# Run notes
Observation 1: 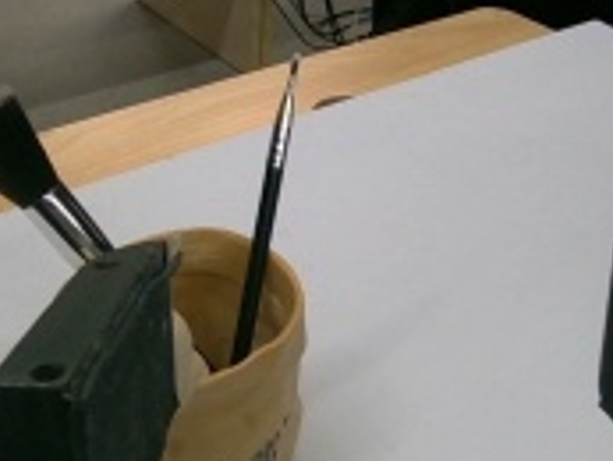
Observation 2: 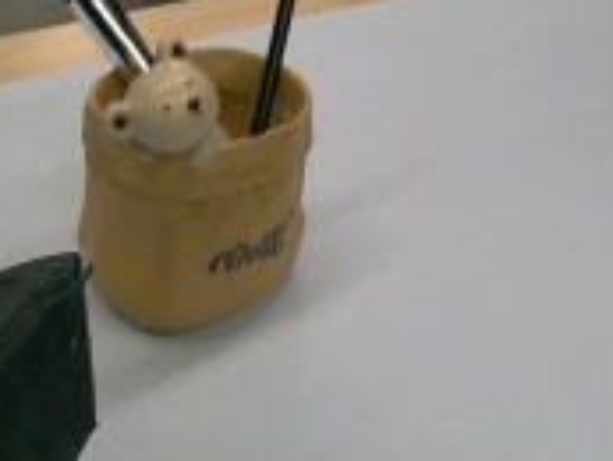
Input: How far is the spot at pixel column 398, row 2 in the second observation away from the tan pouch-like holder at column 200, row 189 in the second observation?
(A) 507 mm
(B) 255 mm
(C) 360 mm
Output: C
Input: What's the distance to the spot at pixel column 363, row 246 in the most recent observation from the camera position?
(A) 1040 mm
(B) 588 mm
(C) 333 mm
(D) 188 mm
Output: C
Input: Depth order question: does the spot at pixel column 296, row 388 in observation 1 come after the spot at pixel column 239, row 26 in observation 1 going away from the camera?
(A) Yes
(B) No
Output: B
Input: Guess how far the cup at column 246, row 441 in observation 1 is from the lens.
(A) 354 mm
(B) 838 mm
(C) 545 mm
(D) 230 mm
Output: D
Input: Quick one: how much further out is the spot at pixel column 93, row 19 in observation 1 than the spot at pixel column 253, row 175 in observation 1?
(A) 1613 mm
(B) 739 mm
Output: A
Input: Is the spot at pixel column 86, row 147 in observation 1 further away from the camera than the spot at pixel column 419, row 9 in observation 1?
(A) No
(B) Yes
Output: A
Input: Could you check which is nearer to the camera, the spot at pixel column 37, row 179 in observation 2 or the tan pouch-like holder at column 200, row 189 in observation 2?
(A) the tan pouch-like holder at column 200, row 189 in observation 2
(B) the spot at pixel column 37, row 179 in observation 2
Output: A
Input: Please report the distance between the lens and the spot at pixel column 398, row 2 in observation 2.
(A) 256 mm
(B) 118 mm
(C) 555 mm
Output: C
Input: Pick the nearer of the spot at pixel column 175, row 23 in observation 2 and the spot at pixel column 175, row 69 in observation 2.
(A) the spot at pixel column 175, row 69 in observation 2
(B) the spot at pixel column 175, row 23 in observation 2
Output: A
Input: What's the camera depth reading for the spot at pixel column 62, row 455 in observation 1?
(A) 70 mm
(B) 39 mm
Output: A
